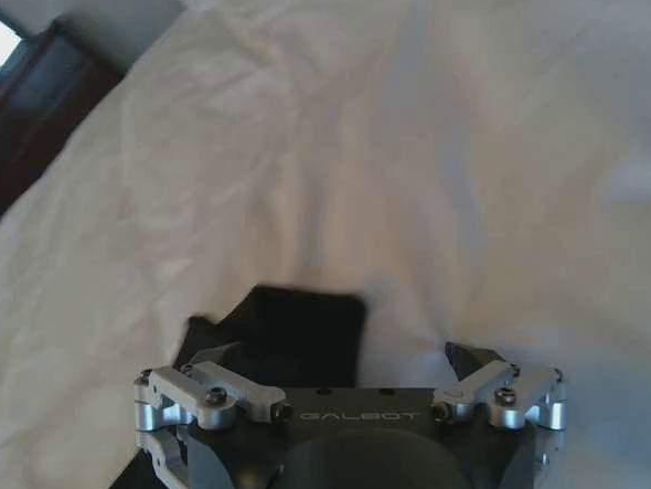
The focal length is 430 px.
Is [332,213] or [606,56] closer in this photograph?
[606,56]

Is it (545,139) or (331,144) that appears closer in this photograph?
(545,139)

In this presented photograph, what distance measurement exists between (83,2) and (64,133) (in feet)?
2.89

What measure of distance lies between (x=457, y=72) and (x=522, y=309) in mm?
168

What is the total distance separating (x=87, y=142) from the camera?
3.518 feet

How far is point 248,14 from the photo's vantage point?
695mm

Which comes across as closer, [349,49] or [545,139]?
[545,139]

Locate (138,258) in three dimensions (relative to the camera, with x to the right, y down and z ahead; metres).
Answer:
(-0.220, 0.017, 0.506)

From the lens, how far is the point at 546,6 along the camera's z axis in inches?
9.92

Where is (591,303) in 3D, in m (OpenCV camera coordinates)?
(0.106, 0.023, 0.171)

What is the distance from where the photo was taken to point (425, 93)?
11.52 inches

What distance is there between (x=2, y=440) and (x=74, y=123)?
104.88 inches

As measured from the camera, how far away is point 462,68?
10.99 inches

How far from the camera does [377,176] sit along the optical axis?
11.10 inches

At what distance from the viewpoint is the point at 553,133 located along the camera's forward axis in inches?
8.43

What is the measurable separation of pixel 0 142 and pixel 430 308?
3144 mm

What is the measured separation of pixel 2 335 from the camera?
0.68 metres

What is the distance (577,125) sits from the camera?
0.21 meters

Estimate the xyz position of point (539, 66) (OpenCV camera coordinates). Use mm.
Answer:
(116, -97, 236)

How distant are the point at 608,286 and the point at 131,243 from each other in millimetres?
511

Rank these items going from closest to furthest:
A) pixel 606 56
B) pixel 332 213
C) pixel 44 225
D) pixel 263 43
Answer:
pixel 606 56, pixel 332 213, pixel 263 43, pixel 44 225

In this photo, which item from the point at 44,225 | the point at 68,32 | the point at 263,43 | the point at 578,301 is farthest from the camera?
the point at 68,32

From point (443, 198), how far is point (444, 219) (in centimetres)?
1.4
